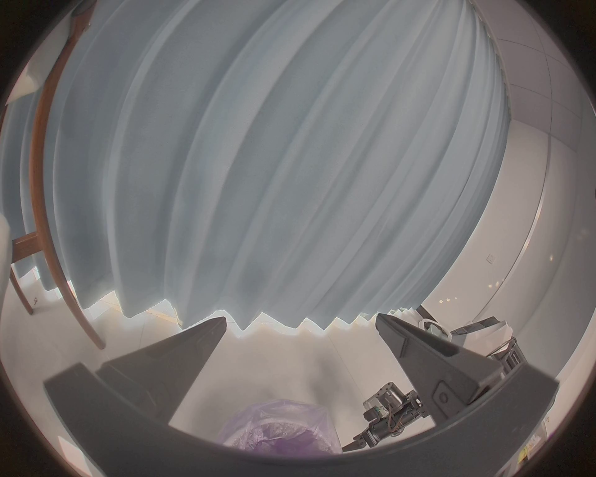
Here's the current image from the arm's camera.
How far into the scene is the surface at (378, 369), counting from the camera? 62.1 centimeters.
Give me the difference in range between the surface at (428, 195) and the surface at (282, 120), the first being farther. 27.3 centimeters.
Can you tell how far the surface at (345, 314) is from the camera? 77.8 centimeters.
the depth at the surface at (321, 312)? 67.3 centimeters.
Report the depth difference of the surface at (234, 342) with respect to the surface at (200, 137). 25.8 centimeters.
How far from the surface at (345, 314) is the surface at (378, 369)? 35.0 centimeters.
